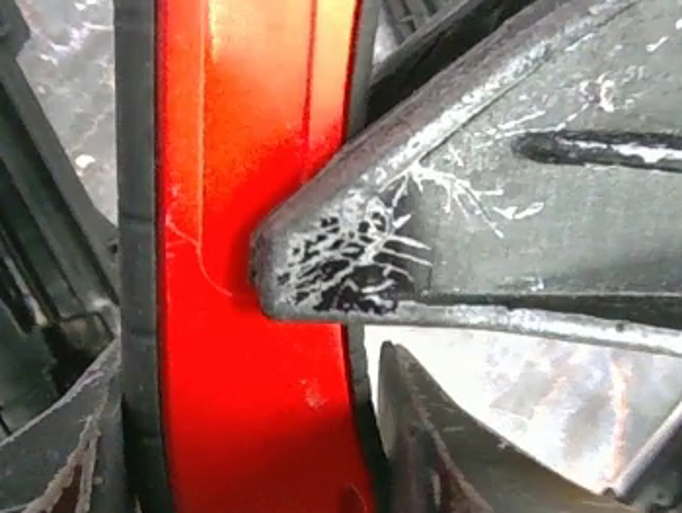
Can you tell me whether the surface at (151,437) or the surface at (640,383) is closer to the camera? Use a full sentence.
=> Checking the surface at (151,437) against the surface at (640,383), the one with less depth is the surface at (151,437).
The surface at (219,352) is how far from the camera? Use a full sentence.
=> The surface at (219,352) lies at roughly 105 mm from the camera.
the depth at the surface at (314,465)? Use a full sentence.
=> Seen from the camera, the surface at (314,465) lies at a depth of 116 mm.
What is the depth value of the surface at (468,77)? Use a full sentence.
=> The distance between the lens and the surface at (468,77) is 89 mm.
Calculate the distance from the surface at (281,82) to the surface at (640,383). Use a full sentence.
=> The surface at (281,82) and the surface at (640,383) sit about 505 mm from each other.
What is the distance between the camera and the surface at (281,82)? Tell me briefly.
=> The camera depth at the surface at (281,82) is 90 mm.
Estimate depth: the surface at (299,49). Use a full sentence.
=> The range from the camera to the surface at (299,49) is 89 mm.
